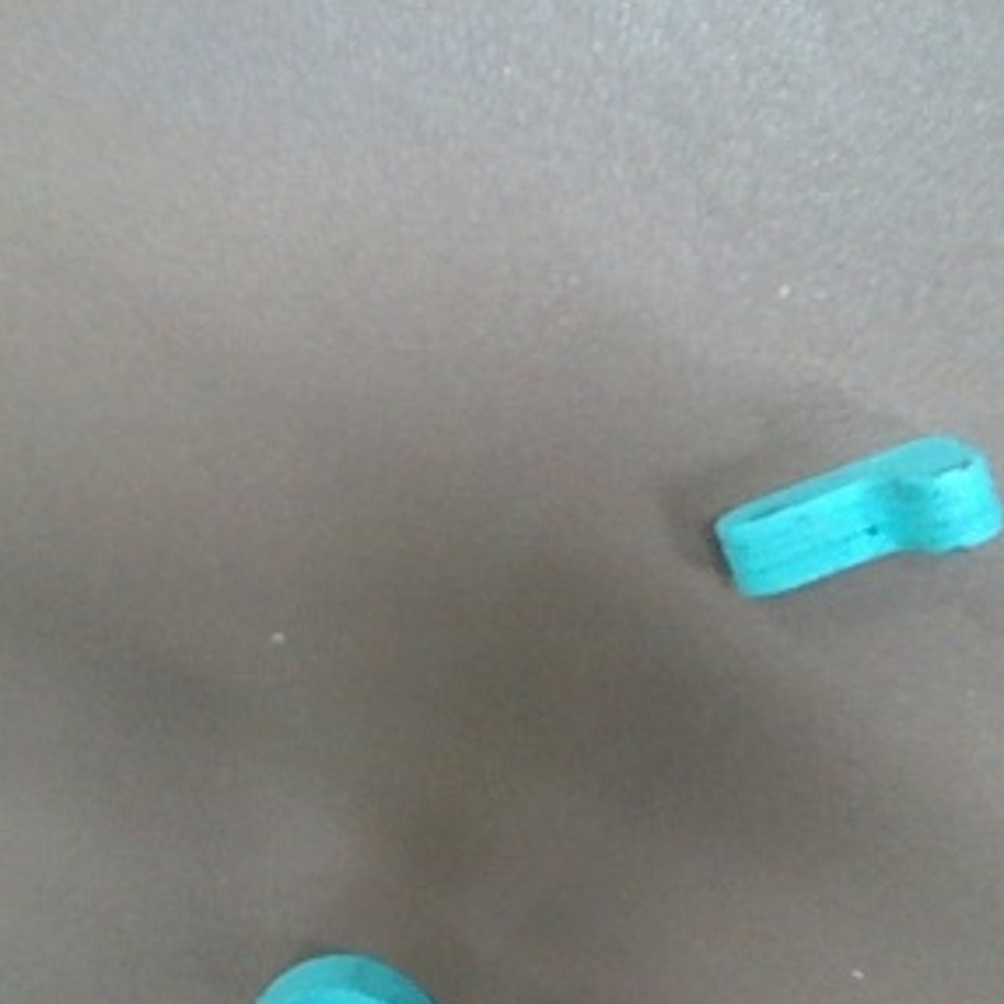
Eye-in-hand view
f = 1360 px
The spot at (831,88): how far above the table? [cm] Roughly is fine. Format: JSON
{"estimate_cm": 0}
